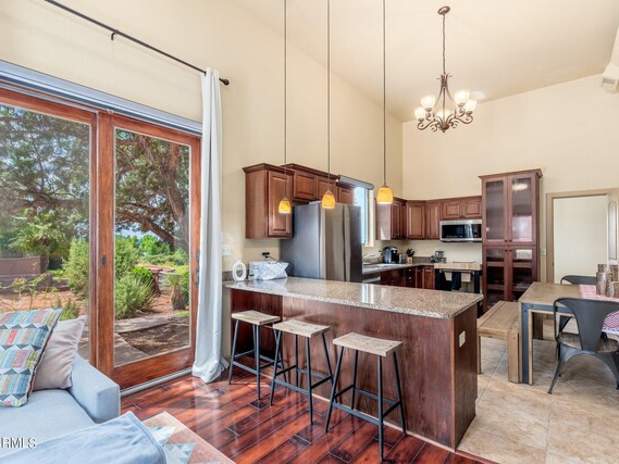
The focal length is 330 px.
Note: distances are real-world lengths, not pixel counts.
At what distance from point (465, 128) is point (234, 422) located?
252 inches

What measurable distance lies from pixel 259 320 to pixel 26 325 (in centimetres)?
156

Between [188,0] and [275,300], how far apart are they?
10.0ft

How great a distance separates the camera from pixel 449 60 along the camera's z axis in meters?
4.76

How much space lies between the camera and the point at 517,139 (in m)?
5.91

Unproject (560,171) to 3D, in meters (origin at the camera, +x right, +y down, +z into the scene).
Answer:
(4.19, -1.02, 5.52)

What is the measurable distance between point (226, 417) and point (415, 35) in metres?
4.67

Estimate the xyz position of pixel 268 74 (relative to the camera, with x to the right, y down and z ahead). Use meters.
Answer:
(-0.52, -1.97, 4.10)

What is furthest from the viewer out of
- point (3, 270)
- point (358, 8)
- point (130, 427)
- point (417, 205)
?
point (417, 205)

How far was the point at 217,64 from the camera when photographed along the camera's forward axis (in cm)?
349

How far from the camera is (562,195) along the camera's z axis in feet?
17.9

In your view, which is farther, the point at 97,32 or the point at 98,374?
the point at 97,32

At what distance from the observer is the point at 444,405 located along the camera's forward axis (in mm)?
2113

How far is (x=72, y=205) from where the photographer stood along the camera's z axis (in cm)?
260

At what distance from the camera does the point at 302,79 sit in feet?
15.1

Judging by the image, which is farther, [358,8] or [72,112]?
[358,8]

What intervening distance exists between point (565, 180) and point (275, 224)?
4997mm

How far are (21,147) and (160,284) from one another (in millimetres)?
1500

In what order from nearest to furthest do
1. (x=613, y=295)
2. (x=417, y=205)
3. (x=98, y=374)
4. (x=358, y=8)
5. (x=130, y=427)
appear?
1. (x=130, y=427)
2. (x=98, y=374)
3. (x=613, y=295)
4. (x=358, y=8)
5. (x=417, y=205)

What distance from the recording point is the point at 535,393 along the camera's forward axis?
9.24 feet

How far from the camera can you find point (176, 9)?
10.3 feet

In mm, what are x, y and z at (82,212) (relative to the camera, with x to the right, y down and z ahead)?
(-1842, -159, 2651)
